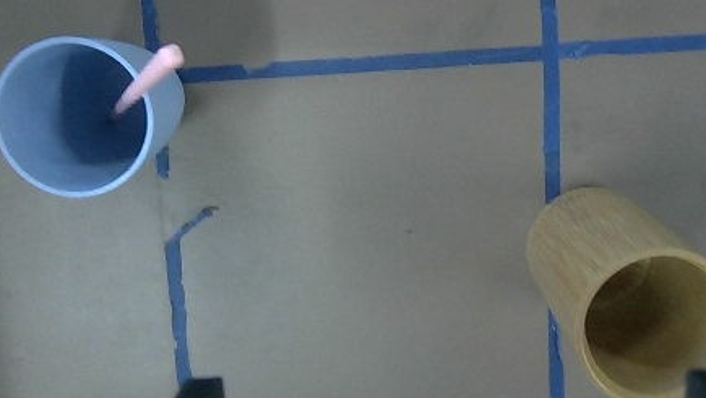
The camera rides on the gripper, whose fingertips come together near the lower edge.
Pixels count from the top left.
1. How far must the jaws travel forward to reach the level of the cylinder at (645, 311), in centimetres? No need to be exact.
I'd say 28 cm.
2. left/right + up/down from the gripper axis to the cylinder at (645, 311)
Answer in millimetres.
Shift 136 mm to the right and 88 mm down.
